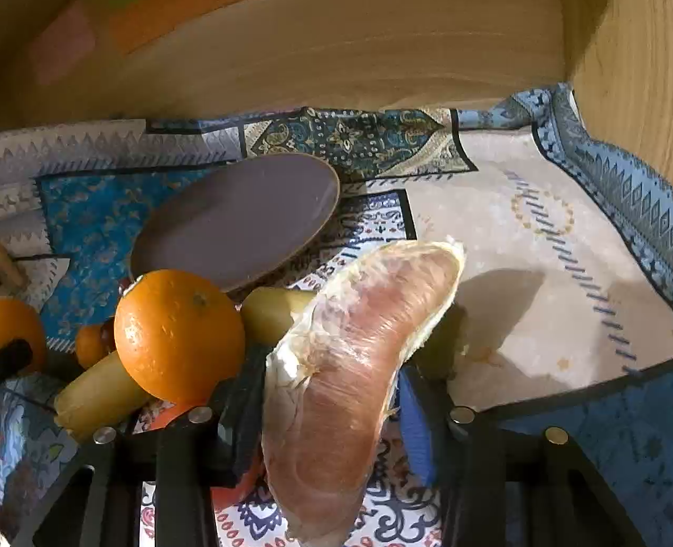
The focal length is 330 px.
In camera coordinates, the spot at [236, 40] has a depth of 276 millimetres.
The image puts the spot at [594, 181] at a depth of 229 millimetres.
The straight-line distance between the spot at [354, 498] and the spot at [543, 397] is 91 millimetres.
From where the picture was taken, the spot at [159, 284] is about 120 millimetres away.
